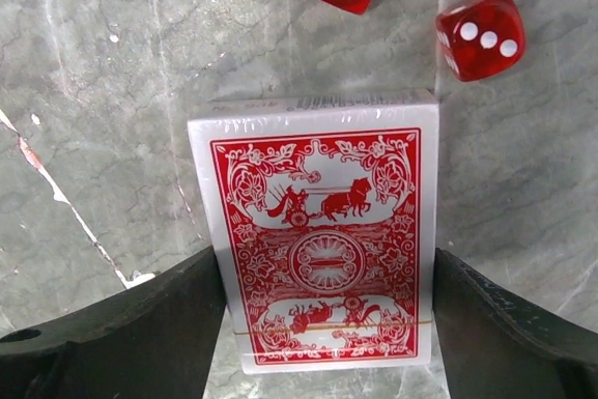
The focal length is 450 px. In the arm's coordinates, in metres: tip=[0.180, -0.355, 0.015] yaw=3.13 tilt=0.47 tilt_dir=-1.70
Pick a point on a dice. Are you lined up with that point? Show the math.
Dice: at (481, 32)
Where the gripper would land: (328, 256)
Gap right in the picture ≈ 0.036 m
Gap up in the picture ≈ 0.070 m
Picture right, in the arm's axes = (cos(yaw), sin(yaw)) = (cos(3.13), sin(3.13)) = (-1.000, 0.012)
Picture up, in the arm's axes = (-sin(yaw), cos(yaw)) = (-0.012, -1.000)
Move = gap right × picture right + gap up × picture up = 0.036 × (-1.000, 0.012) + 0.070 × (-0.012, -1.000) = (-0.037, -0.070) m
Target = tip + move = (0.180, -0.355) + (-0.037, -0.070) = (0.143, -0.425) m
Distance to move = √((-0.037)² + (-0.070)²) = 0.079 m
Lined up (within 0.02 m)? 0.079 ≥ 0.02, so no
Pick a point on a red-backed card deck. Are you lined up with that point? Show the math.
Red-backed card deck: at (316, 165)
Where the gripper would land: (328, 256)
Gap right in the picture ≈ -0.003 m
Gap up in the picture ≈ 0.038 m
Picture right, in the arm's axes = (cos(yaw), sin(yaw)) = (cos(3.13), sin(3.13)) = (-1.000, 0.012)
Picture up, in the arm's axes = (-sin(yaw), cos(yaw)) = (-0.012, -1.000)
Move = gap right × picture right + gap up × picture up = -0.003 × (-1.000, 0.012) + 0.038 × (-0.012, -1.000) = (0.003, -0.038) m
Target = tip + move = (0.180, -0.355) + (0.003, -0.038) = (0.183, -0.393) m
Distance to move = √(0.003² + (-0.038)²) = 0.038 m
Lined up (within 0.02 m)? 0.038 ≥ 0.02, so no
